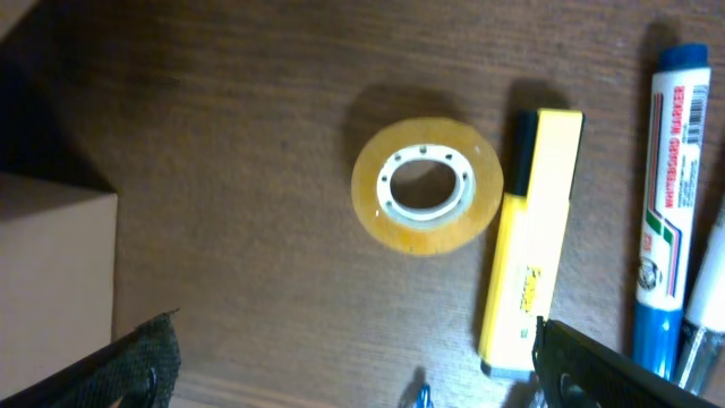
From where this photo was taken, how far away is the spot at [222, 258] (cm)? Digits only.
17.3

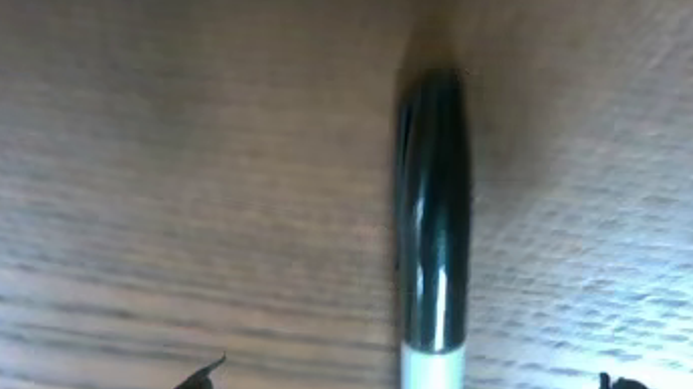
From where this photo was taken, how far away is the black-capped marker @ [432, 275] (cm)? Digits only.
11.5

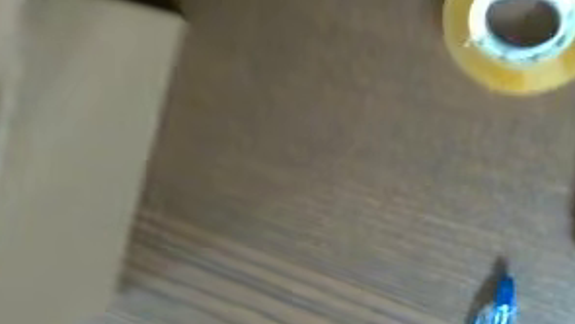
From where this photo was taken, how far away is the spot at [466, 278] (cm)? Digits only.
25.6

